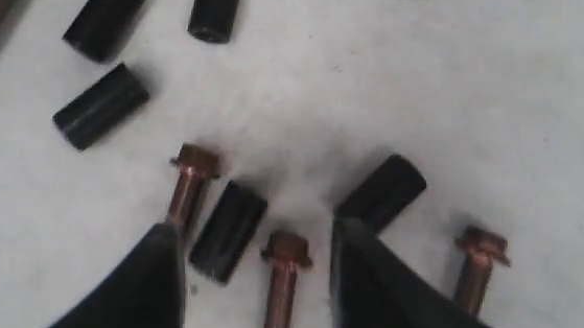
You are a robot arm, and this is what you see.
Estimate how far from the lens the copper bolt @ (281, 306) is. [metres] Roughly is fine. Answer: 0.19 metres
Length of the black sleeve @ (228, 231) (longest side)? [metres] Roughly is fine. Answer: 0.03 metres
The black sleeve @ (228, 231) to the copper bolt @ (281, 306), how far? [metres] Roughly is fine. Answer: 0.03 metres
